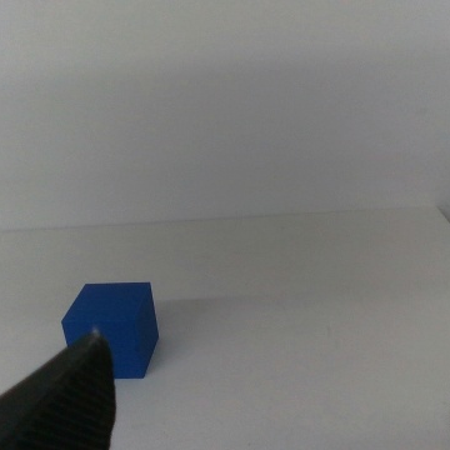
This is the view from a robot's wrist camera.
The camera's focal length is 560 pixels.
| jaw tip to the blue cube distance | 30 centimetres. |
